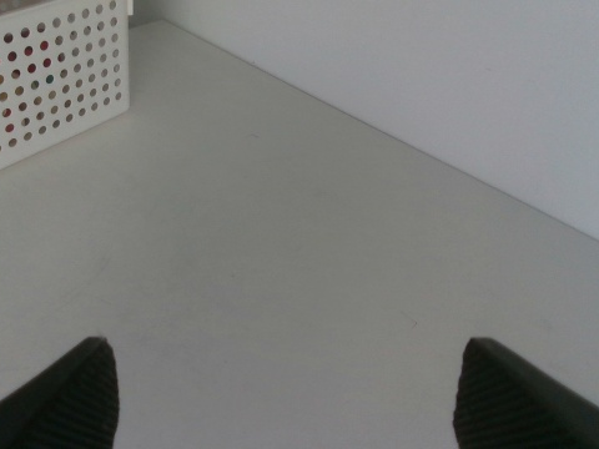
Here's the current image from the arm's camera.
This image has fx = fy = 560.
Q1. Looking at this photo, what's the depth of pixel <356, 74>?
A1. 62.3 cm

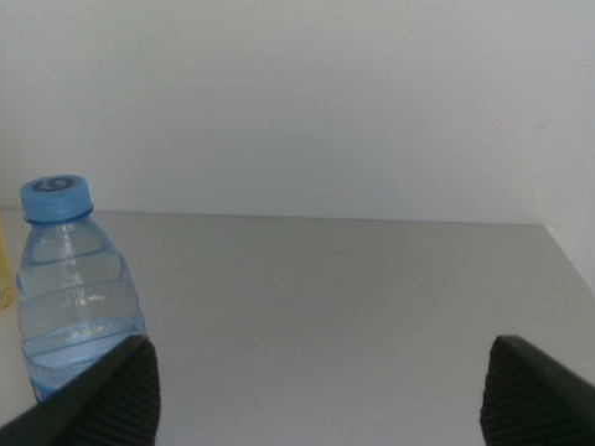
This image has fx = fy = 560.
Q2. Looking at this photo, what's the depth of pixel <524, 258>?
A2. 57.3 cm

